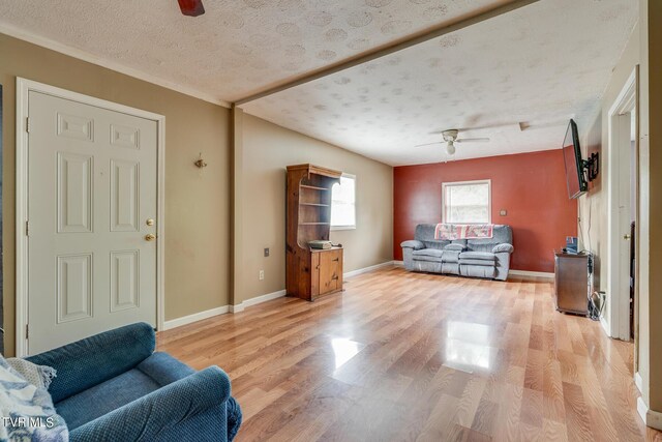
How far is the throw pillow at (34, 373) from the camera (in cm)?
111.4
